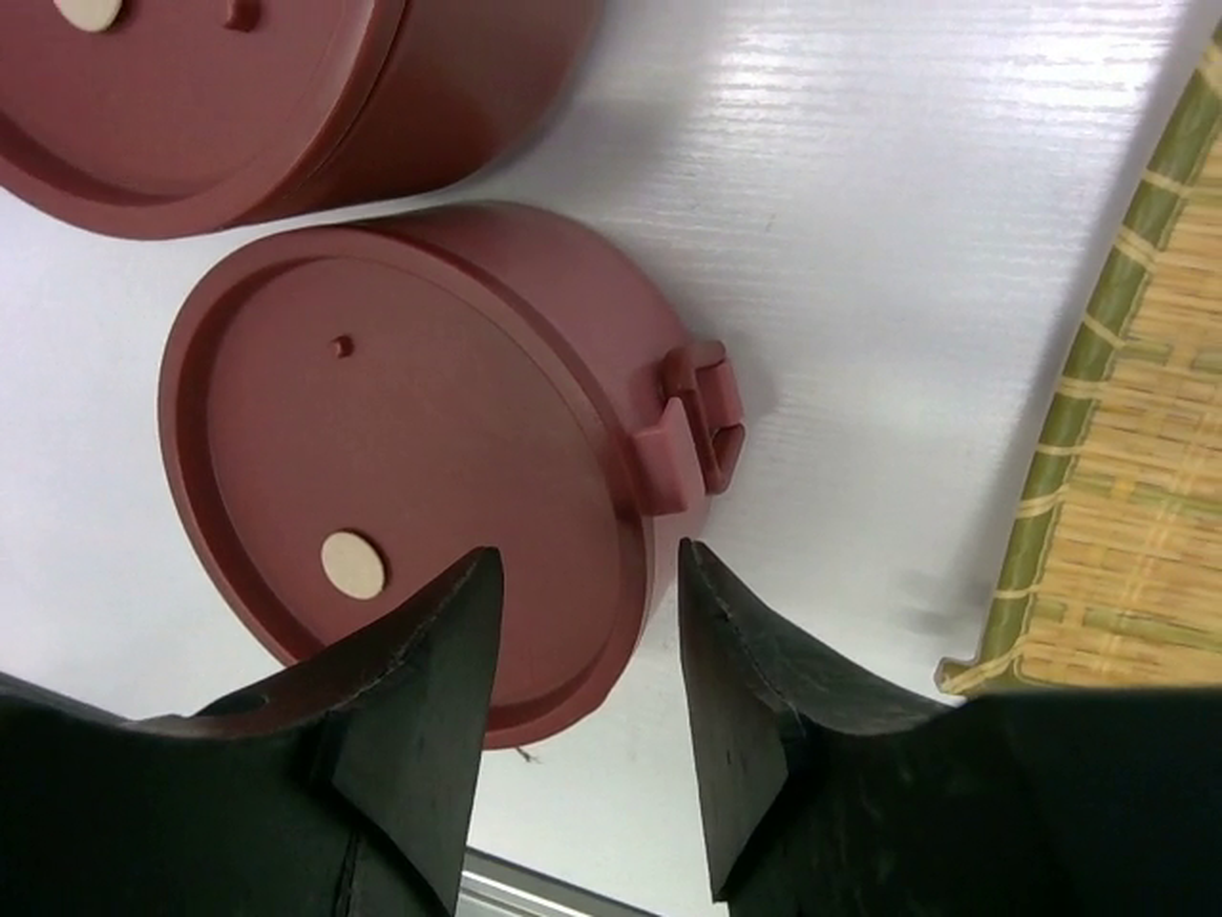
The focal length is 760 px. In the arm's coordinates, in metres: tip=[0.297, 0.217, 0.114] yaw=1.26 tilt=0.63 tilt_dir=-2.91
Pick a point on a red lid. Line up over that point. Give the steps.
Red lid: at (367, 402)
Where the gripper would land: (623, 522)
Offset right in the picture ≈ -0.069 m
Offset up in the picture ≈ 0.021 m
Picture right, in the arm's axes = (cos(yaw), sin(yaw)) = (cos(1.26), sin(1.26)) = (0.306, 0.952)
Picture up, in the arm's axes = (-sin(yaw), cos(yaw)) = (-0.952, 0.306)
Move = offset right × picture right + offset up × picture up = -0.069 × (0.306, 0.952) + 0.021 × (-0.952, 0.306) = (-0.041, -0.059) m
Target = tip + move = (0.297, 0.217) + (-0.041, -0.059) = (0.256, 0.158) m
Length of the move = √((-0.041)² + (-0.059)²) = 0.072 m
Lined up already (within 0.02 m)? 0.072 ≥ 0.02, so no
